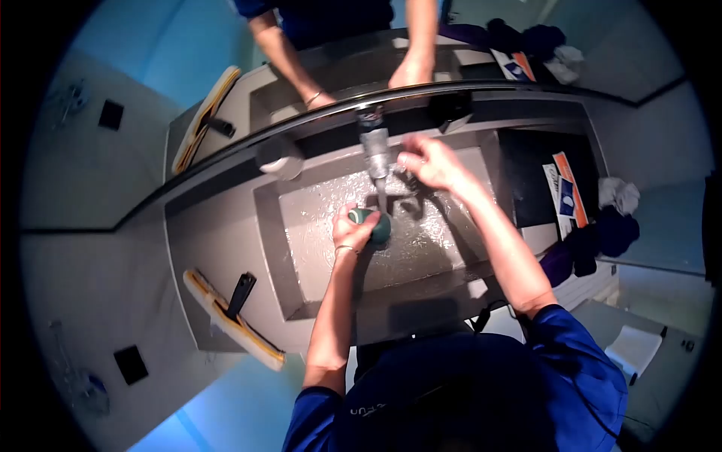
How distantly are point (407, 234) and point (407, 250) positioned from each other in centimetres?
4.3

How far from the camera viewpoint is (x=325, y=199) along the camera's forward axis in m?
0.613

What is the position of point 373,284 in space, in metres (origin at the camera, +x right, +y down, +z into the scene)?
(0.006, 0.148, 0.596)

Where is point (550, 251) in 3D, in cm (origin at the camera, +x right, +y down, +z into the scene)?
(44.7, 5.7, 44.5)

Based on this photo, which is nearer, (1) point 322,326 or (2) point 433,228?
(1) point 322,326

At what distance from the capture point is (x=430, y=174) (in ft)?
1.048

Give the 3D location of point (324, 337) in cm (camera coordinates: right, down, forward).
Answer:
(-7.7, 17.8, 34.2)

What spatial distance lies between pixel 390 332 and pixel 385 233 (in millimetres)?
224

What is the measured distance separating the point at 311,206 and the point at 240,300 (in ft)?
1.024

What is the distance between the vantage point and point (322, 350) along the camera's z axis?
32.7 centimetres

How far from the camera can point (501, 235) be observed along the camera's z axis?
0.944 ft

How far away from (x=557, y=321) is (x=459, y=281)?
15.29 inches

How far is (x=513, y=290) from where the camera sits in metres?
0.287

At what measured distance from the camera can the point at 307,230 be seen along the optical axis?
0.618 metres

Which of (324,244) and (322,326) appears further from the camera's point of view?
(324,244)

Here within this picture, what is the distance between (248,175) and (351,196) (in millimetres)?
318

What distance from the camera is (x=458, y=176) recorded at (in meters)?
0.302

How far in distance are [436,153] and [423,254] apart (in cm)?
33.5

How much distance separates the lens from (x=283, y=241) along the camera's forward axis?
57.1 centimetres

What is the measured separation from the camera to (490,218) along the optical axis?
293 mm
